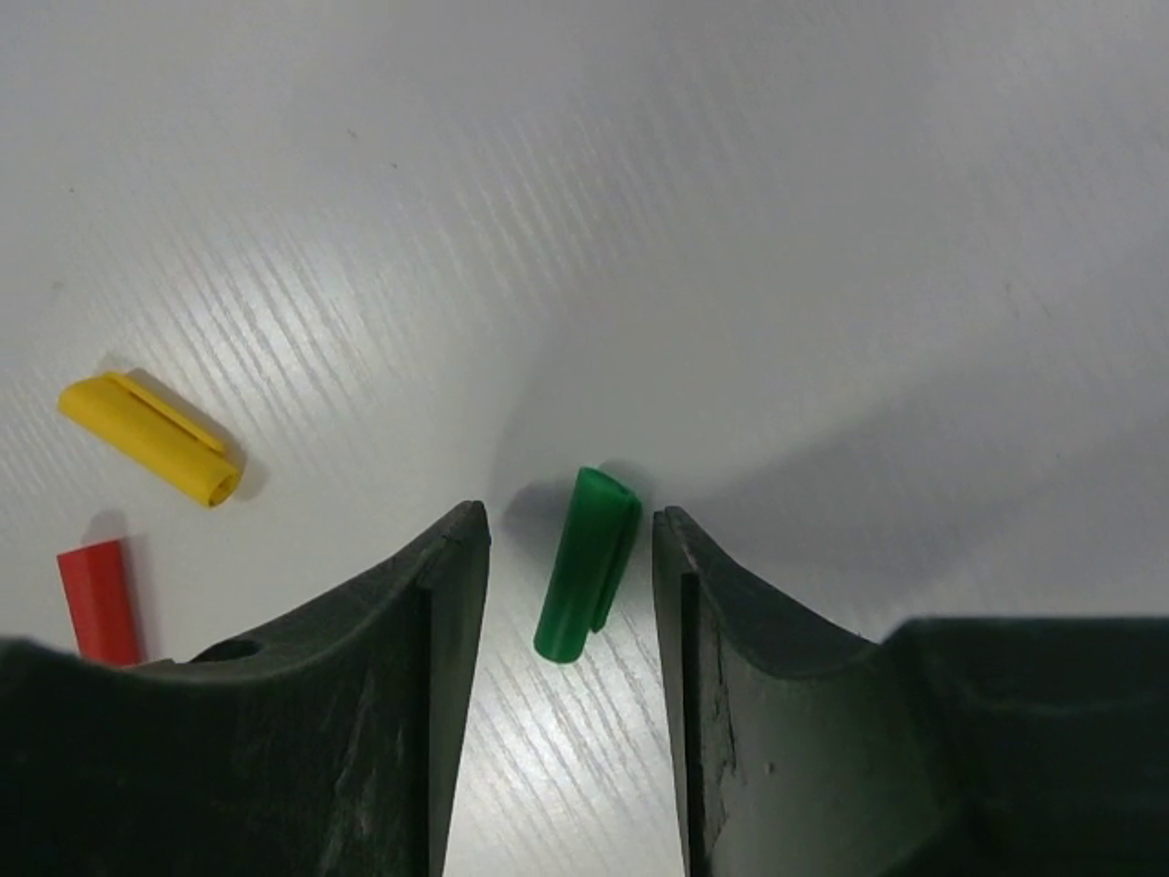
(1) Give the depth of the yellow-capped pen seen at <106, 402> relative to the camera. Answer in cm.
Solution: 15.9
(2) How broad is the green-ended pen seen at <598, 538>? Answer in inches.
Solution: 0.6
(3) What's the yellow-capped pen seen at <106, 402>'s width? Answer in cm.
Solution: 1.4
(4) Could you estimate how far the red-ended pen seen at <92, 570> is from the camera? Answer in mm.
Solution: 169
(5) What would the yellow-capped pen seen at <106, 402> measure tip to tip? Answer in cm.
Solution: 4.1
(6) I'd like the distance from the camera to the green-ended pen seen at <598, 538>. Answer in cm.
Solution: 14.6
